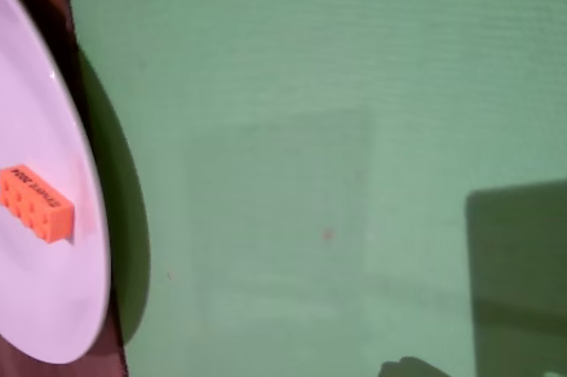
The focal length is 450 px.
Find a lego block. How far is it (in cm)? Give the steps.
Pixel: (31, 199)
Edges: (0, 171), (70, 234)
Apparent size = √((70 − 0)² + (234 − 171)²) = 94 px
Actual size ≈ 4.0 cm
Depth = focal length × actual size ÷ apparent size = 450 × 4.0 ÷ 94 = 19.1 cm
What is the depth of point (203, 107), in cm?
13.8
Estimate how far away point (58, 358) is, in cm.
21.7
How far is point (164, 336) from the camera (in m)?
0.195
